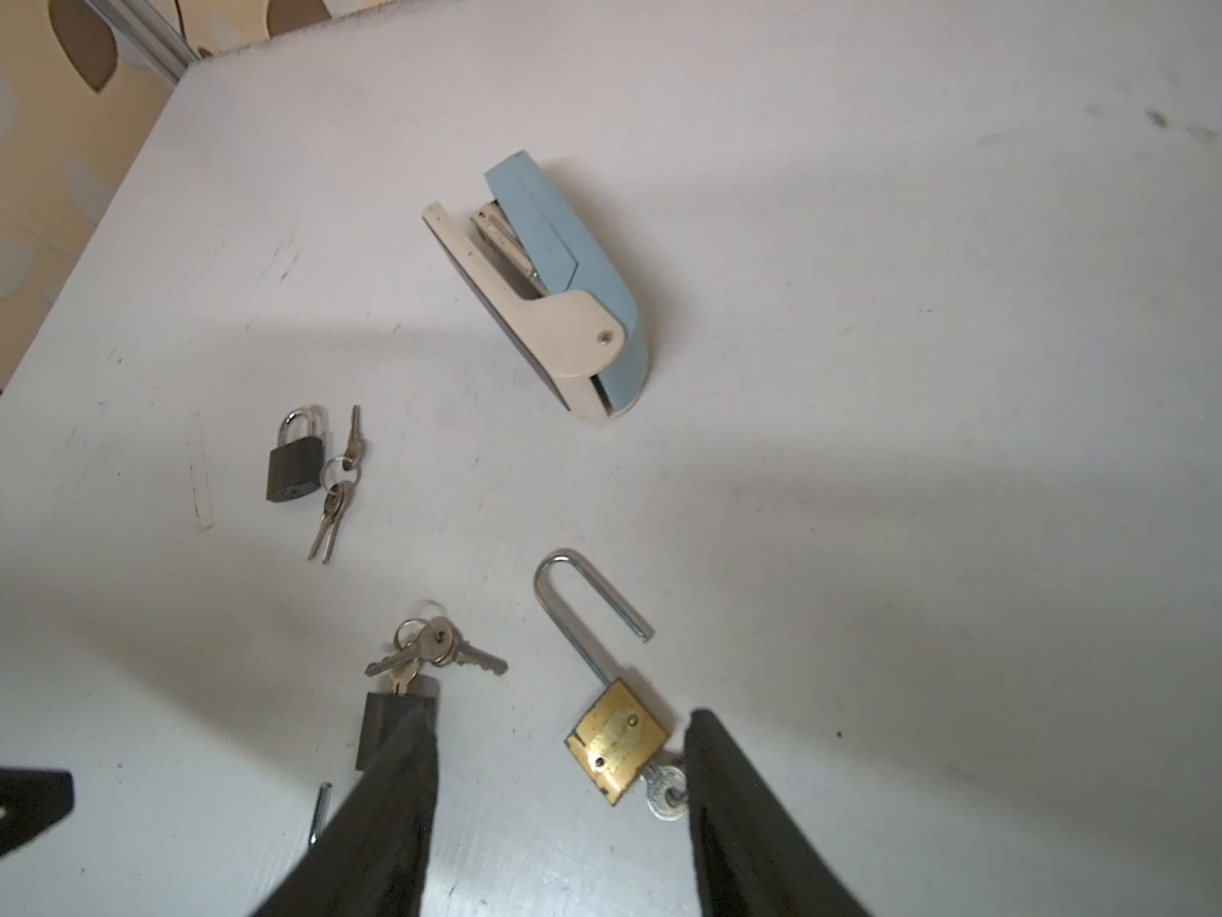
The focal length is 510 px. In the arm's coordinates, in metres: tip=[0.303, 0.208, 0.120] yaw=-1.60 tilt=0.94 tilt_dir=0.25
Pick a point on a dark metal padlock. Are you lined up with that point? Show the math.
Dark metal padlock: at (295, 463)
Spot straight below the gripper: (660, 716)
Offset right in the picture ~ -0.193 m
Offset up in the picture ~ 0.117 m
Picture right, in the arm's axes = (cos(yaw), sin(yaw)) = (cos(-1.60), sin(-1.60)) = (-0.029, -1.000)
Picture up, in the arm's axes = (-sin(yaw), cos(yaw)) = (1.000, -0.029)
Move = offset right * picture right + offset up * picture up = -0.193 * (-0.029, -1.000) + 0.117 * (1.000, -0.029) = (0.123, 0.190) m
New position = tip + move = (0.303, 0.208) + (0.123, 0.190) = (0.426, 0.398) m
Distance to move = sqrt(0.123**2 + 0.190**2) = 0.226 m
Lined up (within 0.02 m)? 0.226 >= 0.02, so no
